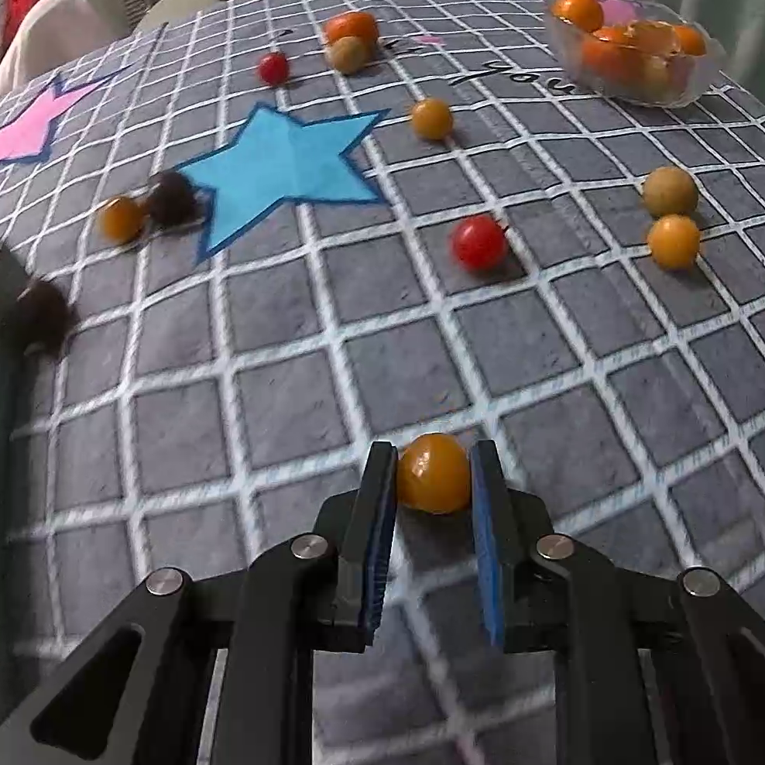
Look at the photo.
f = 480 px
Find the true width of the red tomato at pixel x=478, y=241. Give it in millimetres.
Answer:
20 millimetres
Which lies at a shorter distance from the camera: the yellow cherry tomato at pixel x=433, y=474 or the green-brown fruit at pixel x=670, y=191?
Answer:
the yellow cherry tomato
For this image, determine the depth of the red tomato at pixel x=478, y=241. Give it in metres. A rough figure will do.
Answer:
0.17 metres
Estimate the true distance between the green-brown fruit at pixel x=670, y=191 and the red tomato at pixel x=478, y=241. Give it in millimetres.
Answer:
93 millimetres
